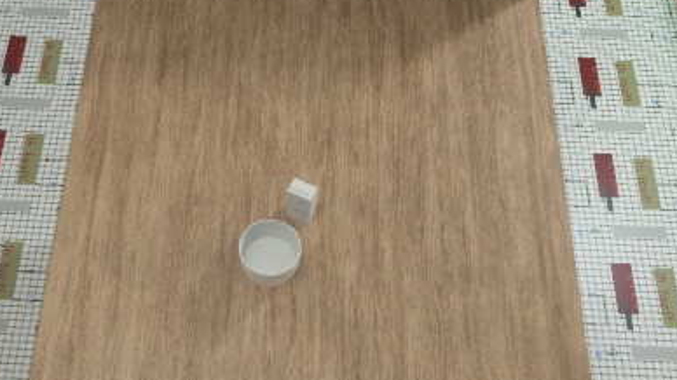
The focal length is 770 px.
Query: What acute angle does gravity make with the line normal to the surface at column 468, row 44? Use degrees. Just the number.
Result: 0
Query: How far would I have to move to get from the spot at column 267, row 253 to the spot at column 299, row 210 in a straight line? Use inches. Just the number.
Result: 2.9
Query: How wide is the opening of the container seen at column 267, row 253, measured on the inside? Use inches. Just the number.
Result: 3.1
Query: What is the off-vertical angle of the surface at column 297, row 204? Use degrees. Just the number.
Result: 1
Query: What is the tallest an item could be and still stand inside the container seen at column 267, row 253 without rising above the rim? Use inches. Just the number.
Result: 1.7
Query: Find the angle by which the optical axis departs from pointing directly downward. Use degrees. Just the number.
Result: 31
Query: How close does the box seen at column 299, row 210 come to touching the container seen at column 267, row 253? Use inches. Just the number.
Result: 1.4
